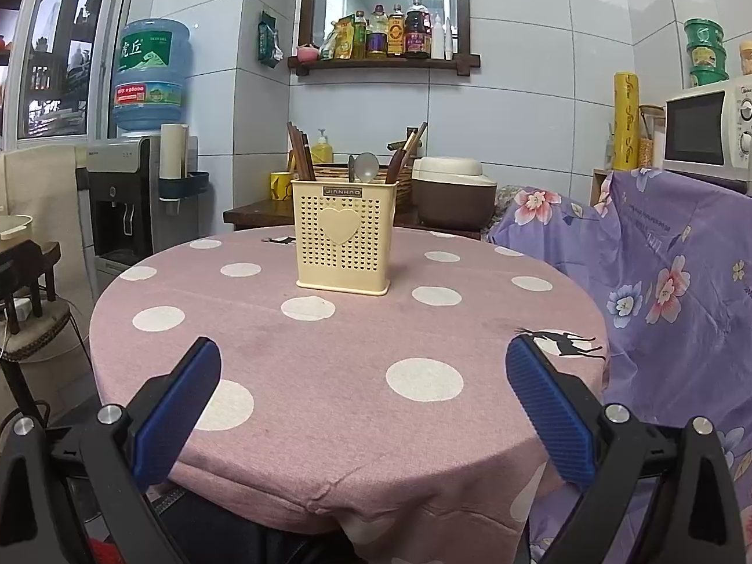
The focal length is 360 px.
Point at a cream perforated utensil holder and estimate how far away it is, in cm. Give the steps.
Position in the image: (341, 219)
Edges: (295, 235), (390, 239)
Apparent size = √((390 − 295)² + (239 − 235)²) = 95 px
Real size ≈ 13.5 cm
Distance = focal length × real size ÷ apparent size = 360 × 13.5 ÷ 95 = 51.2 cm
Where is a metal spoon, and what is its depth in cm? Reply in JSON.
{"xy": [364, 164], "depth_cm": 50.6}
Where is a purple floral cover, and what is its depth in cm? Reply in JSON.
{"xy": [654, 246], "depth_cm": 70.1}
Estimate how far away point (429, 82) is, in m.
1.305
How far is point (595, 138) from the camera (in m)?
1.176
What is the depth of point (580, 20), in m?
1.065
